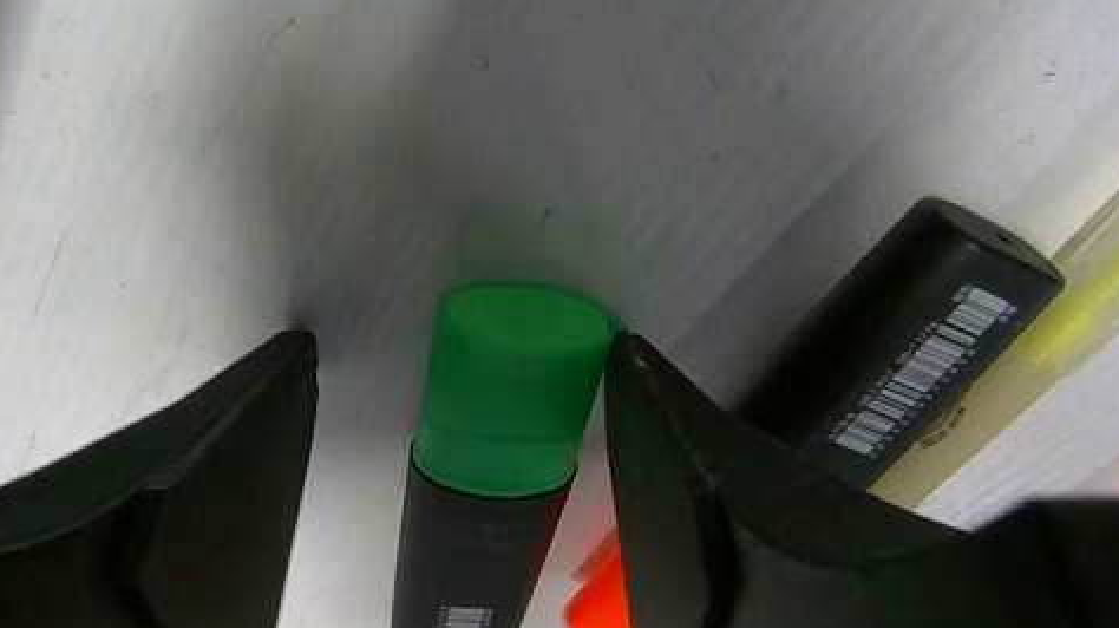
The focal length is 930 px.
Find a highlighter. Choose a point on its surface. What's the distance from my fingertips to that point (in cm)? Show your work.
Where the fingertips would meet: at (456, 354), depth: about 14.9 cm
Highlighter: at (520, 348), depth: about 13.6 cm
Ahead = object depth - fingertip depth = 13.6 - 14.9 = -1.3 cm
Right of the fingertips: about 1.0 cm
Down from the fingertips: about -0.2 cm
Total distance = sqrt(ahead^2 + right^2 + down^2) = sqrt((-1.3)^2 + 1.0^2 + (-0.2)^2) = 1.7 cm
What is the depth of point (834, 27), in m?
0.118
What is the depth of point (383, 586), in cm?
18.8
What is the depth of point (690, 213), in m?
0.135
